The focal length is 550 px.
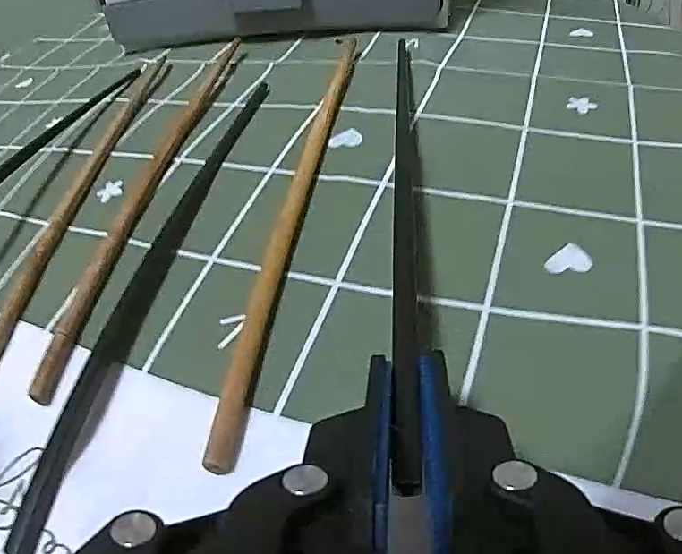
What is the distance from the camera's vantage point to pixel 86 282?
0.622 ft

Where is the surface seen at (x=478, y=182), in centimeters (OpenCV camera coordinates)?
(5.1, -3.6, 20.1)

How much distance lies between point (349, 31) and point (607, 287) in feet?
0.772

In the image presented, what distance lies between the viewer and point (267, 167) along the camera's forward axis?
0.226 metres

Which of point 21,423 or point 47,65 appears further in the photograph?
point 47,65

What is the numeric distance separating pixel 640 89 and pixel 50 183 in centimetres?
29.8

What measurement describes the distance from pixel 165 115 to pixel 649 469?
269mm

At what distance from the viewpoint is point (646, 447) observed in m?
0.128

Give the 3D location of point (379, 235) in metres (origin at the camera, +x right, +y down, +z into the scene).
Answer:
(0.013, -0.014, 0.189)

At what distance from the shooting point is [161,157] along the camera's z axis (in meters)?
0.236

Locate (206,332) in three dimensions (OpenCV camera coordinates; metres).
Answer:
(-0.043, 0.018, 0.173)

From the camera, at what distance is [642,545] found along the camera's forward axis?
66 mm

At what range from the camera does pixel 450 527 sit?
7.4 cm

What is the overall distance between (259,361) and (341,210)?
0.220 feet

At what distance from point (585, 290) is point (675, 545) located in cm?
10.9

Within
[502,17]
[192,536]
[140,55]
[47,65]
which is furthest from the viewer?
[47,65]

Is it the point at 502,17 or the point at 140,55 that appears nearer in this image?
the point at 502,17

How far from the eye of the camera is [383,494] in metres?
0.082

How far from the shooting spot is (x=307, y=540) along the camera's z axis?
74 mm

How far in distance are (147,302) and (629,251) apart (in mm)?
166

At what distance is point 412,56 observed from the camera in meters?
0.277

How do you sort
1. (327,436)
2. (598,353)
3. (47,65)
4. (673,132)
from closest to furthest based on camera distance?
(327,436) → (598,353) → (673,132) → (47,65)
